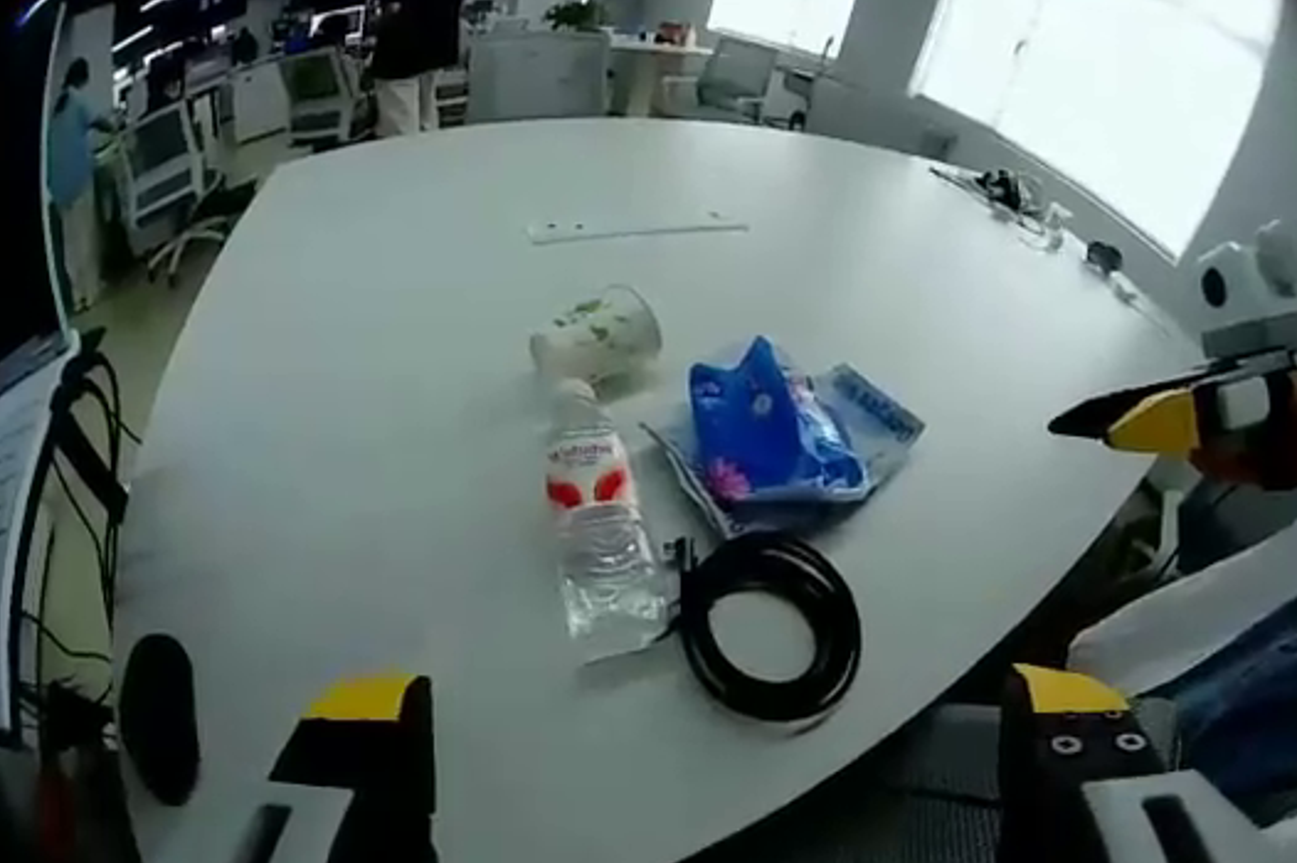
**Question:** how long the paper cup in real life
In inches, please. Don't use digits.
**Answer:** four inches

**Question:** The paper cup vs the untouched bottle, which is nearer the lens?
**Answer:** the untouched bottle

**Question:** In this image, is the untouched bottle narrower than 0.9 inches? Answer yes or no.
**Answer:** no

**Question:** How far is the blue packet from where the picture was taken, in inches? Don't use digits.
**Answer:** fourteen inches

